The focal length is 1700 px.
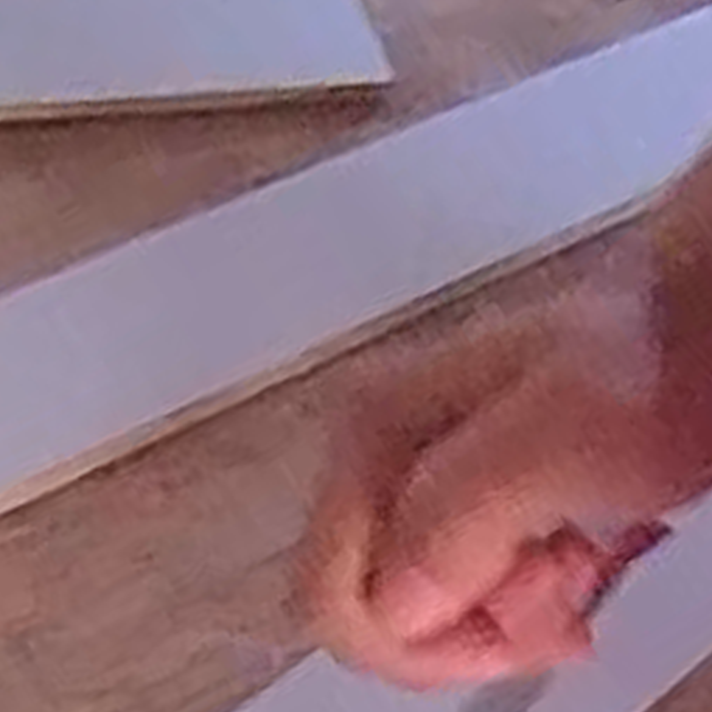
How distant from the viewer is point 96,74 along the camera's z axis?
748mm

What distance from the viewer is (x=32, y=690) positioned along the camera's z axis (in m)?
0.54

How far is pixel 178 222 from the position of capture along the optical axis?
66.6cm

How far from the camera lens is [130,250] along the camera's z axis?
65.5cm

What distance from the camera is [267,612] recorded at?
22.19 inches

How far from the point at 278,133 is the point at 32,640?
0.927 feet

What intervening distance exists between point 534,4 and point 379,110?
0.400ft

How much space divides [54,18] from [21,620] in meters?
0.32

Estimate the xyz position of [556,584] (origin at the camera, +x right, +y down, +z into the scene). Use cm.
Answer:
(4.5, 5.1, 38.2)

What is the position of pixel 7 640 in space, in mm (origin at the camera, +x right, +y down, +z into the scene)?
(-115, 94, 551)

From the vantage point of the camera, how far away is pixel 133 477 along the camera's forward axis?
1.962 feet

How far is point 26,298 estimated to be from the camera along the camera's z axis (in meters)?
0.63

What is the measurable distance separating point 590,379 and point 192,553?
256 millimetres

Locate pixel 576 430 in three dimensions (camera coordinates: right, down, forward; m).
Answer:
(0.045, 0.015, 0.352)

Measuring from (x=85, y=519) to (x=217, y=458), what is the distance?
0.05m

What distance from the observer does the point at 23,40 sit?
0.76 m

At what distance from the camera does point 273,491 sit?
0.60 metres
